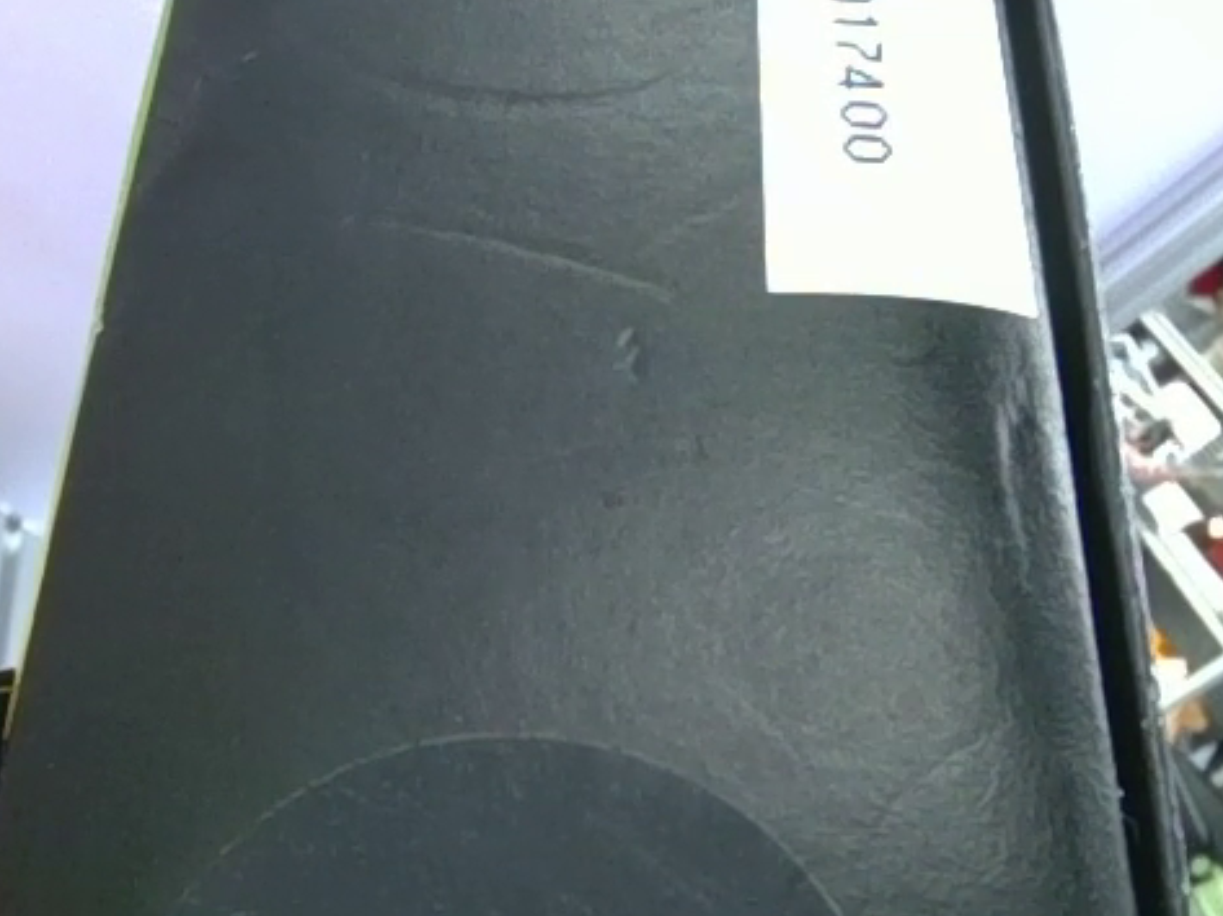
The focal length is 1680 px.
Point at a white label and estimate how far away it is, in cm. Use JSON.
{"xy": [898, 210], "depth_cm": 9.6}
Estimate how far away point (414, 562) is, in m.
0.09
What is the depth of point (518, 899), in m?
0.08
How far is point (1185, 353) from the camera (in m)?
4.70
